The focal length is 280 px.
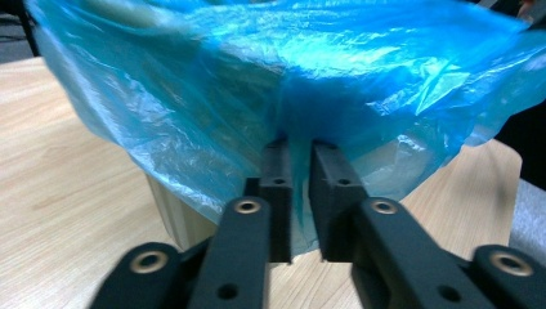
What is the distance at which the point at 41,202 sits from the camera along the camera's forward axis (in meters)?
0.242

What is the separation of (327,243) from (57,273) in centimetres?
22.6

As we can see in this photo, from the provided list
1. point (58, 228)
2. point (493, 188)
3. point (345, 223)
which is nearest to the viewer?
point (345, 223)

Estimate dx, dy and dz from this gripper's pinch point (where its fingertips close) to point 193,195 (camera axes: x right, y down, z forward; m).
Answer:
(-0.048, 0.012, 0.022)

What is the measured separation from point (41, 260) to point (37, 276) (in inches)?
0.46

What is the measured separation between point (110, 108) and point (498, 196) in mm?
431

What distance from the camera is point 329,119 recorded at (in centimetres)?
9.9

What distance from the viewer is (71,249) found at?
0.220 m

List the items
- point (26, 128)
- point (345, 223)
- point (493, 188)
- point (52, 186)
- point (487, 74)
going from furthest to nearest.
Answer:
point (493, 188) → point (26, 128) → point (52, 186) → point (487, 74) → point (345, 223)

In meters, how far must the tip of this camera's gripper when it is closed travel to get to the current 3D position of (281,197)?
0.039

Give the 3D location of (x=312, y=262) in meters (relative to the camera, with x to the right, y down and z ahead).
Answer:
(0.035, 0.095, 0.246)

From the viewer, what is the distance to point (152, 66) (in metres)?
0.102

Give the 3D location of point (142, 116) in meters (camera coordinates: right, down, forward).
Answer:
(-0.055, -0.016, 0.118)

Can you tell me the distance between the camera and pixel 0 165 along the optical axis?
26.0 centimetres

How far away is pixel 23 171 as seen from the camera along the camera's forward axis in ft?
0.852

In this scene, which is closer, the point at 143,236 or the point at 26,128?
the point at 143,236

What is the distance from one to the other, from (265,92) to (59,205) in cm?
24.6

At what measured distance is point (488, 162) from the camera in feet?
1.300

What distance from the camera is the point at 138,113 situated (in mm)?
118

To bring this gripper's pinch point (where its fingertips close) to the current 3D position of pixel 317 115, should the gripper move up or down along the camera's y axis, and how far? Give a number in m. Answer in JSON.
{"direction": "up", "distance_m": 0.021}

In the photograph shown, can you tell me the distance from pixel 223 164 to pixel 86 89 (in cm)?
6.5

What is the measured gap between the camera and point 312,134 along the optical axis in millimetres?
103

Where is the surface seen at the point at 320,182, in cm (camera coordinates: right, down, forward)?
(1.5, 0.9, 8.9)

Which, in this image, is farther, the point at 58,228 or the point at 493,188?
the point at 493,188

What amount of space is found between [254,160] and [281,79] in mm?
36

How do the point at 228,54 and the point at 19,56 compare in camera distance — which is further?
the point at 19,56

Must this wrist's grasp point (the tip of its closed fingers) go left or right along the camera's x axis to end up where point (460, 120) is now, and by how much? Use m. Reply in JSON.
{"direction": "right", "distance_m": 0.066}
